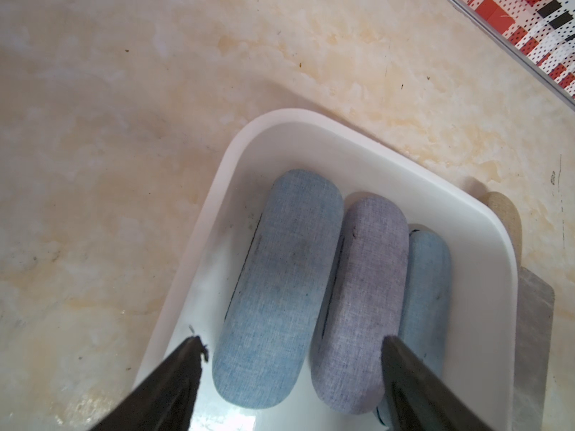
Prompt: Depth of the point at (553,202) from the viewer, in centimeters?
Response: 36 cm

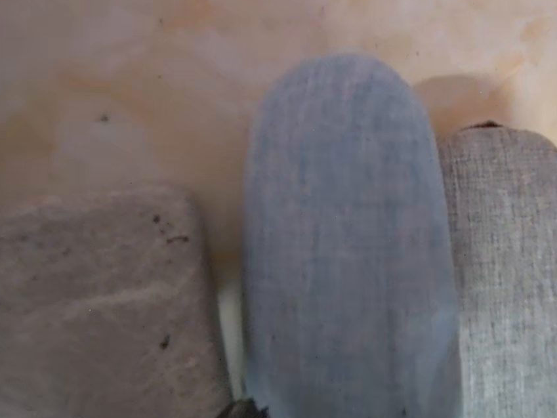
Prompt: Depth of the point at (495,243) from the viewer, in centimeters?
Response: 11 cm

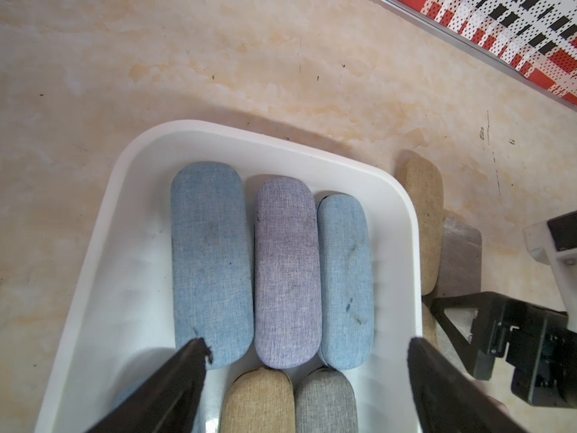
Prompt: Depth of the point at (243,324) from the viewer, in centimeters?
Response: 20 cm

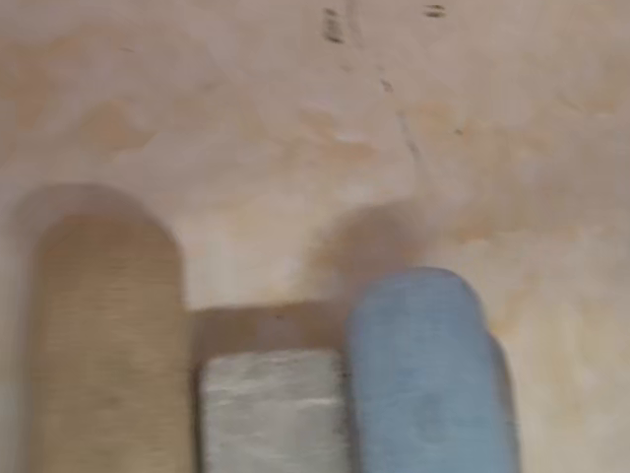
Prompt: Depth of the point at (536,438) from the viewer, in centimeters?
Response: 36 cm

